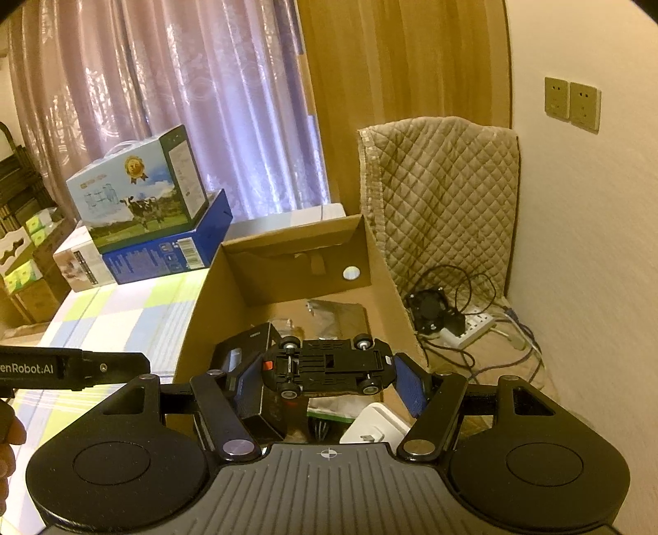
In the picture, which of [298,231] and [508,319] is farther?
[508,319]

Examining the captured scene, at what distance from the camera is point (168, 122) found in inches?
50.90

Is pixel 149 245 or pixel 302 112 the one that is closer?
pixel 149 245

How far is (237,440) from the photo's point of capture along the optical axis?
0.060 metres

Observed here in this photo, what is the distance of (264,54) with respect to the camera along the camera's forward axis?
1106 mm

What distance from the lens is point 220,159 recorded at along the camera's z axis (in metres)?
1.452

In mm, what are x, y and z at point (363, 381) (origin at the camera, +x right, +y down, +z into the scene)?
(16, 42, 131)

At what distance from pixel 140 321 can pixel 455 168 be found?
2.513 ft

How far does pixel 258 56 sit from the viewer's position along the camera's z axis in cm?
112.7

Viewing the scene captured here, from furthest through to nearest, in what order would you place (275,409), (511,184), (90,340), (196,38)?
(196,38)
(511,184)
(90,340)
(275,409)

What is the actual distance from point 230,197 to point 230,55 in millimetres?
765

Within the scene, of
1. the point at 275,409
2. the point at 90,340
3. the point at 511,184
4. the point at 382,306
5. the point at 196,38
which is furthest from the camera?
the point at 196,38

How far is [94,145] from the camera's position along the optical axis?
49.80 inches

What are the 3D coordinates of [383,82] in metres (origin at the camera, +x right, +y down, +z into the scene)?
(0.124, -0.452, 0.576)

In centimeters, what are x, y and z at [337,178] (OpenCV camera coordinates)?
(2.5, -25.9, 72.1)

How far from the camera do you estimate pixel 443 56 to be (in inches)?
20.82

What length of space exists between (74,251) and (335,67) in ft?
2.491

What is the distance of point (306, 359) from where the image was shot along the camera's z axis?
5.38 inches

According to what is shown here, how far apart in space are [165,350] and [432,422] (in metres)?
0.498

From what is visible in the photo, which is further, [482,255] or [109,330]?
[482,255]

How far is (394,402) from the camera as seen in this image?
0.333m

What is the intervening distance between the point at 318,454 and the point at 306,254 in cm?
40.1

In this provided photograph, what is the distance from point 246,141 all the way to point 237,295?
1212mm
